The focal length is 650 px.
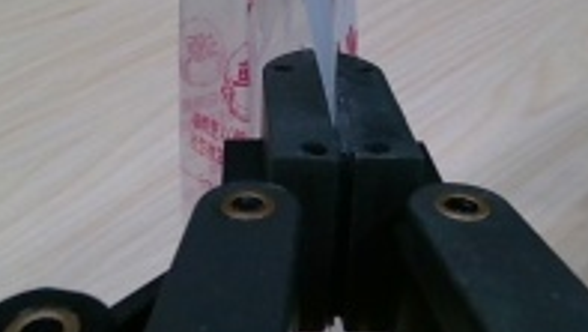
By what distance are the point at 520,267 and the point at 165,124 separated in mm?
311

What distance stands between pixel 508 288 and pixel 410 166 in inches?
0.96

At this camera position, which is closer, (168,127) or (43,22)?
(168,127)

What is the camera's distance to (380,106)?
0.10 meters

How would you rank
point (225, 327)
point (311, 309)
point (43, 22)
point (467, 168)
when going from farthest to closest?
point (43, 22) → point (467, 168) → point (311, 309) → point (225, 327)

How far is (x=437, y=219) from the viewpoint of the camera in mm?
75

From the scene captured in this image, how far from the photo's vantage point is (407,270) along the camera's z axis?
79mm

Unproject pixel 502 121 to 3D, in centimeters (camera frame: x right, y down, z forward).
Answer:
(11.6, -2.5, 36.4)

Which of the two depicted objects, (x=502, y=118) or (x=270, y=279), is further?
(x=502, y=118)

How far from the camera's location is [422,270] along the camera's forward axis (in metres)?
0.07

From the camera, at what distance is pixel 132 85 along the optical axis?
1.248 feet

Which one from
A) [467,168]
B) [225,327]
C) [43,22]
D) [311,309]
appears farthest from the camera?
[43,22]

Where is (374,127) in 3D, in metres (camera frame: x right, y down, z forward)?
(0.011, -0.006, 0.091)

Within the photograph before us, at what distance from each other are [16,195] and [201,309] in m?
0.30

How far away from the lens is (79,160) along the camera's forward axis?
343 mm

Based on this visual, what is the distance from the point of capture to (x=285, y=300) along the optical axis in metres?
0.06

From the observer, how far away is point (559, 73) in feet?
1.28

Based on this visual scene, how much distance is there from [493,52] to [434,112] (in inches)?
2.70

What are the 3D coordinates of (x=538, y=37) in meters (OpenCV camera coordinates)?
(0.156, -0.082, 0.411)

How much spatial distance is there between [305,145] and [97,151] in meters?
0.28

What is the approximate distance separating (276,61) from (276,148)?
35 millimetres

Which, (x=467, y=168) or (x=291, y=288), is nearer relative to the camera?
(x=291, y=288)

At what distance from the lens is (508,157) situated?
34.7 cm
